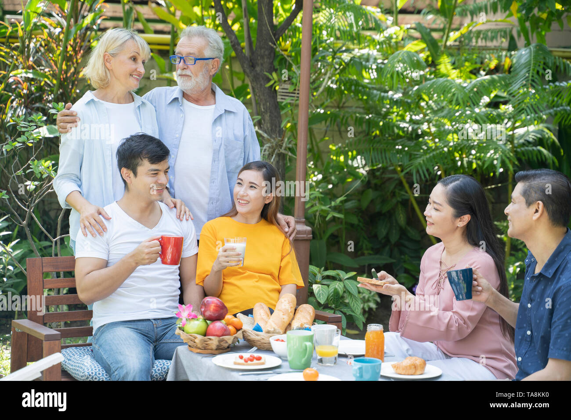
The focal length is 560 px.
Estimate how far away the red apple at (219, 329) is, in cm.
234.0
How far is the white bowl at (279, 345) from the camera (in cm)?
230.3
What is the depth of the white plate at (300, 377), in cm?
201.6
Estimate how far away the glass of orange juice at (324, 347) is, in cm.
226.0
